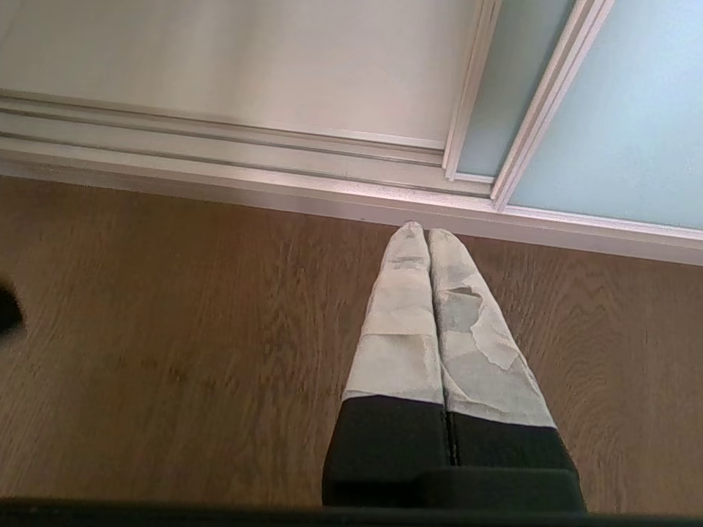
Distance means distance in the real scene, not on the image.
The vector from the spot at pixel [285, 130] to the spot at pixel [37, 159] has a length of 37.4 centimeters.
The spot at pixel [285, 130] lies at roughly 70.6 centimeters from the camera.
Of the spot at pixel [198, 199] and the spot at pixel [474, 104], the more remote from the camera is the spot at pixel [198, 199].
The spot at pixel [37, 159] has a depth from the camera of 72.6 centimeters.
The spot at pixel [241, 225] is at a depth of 73.9 centimeters.
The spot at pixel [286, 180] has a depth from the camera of 68.1 centimeters.
